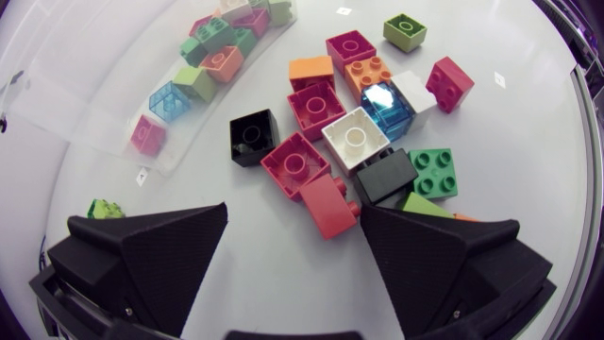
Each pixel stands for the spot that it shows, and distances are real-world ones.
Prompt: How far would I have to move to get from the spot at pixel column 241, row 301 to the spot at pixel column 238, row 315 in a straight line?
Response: 1.3 centimeters

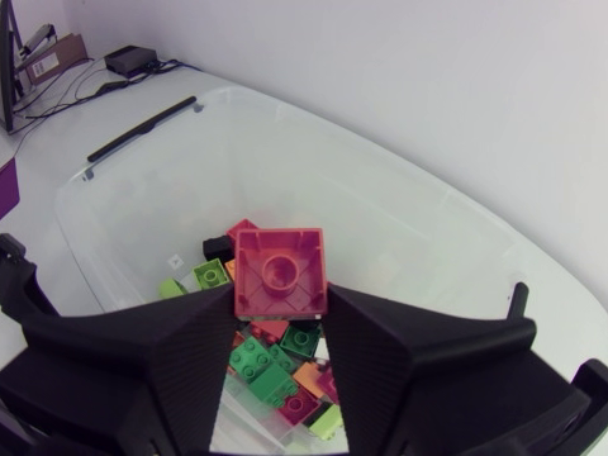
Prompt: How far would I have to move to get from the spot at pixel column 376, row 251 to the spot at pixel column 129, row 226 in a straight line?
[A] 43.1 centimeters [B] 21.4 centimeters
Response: B

